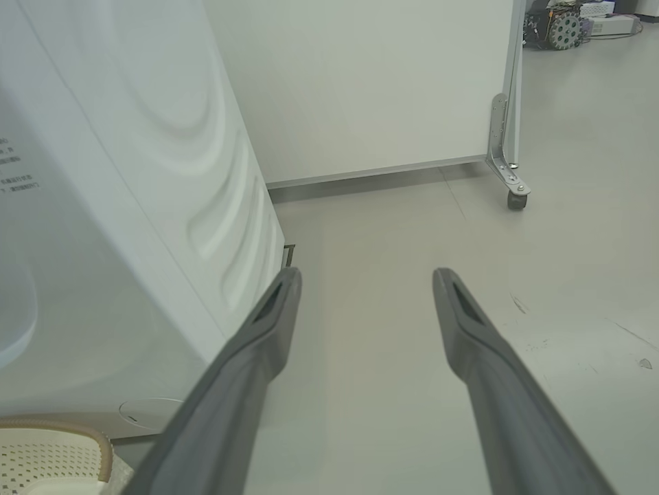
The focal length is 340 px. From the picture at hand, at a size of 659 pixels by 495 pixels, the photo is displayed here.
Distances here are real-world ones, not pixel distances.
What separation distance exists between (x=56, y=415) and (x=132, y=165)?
37.9 centimetres

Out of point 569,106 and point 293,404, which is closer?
point 293,404

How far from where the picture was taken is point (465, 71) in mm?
787

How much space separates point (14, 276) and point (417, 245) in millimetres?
687

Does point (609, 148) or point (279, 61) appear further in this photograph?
point (609, 148)

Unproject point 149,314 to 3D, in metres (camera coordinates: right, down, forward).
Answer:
(-0.174, 0.065, 0.329)

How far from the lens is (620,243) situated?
2.198ft

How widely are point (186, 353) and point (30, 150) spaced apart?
0.765 feet

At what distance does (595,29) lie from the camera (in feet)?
7.103

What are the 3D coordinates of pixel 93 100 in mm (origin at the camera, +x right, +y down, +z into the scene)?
(-187, -116, 280)

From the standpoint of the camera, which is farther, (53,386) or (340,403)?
(340,403)

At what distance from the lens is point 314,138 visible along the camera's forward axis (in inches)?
34.44

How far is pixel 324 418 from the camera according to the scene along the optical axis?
1.648ft

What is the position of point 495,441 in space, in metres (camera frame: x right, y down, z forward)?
(0.031, 0.036, 0.058)

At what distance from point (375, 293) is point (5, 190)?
568 millimetres

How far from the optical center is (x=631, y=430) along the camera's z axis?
1.303ft

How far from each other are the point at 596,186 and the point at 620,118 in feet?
1.770

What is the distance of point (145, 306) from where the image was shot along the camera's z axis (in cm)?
32.2

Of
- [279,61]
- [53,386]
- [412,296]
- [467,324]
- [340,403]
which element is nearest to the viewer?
[467,324]

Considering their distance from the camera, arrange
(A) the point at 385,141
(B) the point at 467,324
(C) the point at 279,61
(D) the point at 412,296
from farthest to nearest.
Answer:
1. (A) the point at 385,141
2. (C) the point at 279,61
3. (D) the point at 412,296
4. (B) the point at 467,324

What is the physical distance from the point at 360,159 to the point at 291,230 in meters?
0.264

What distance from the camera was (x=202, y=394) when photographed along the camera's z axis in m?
0.068

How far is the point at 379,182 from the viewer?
105.6cm
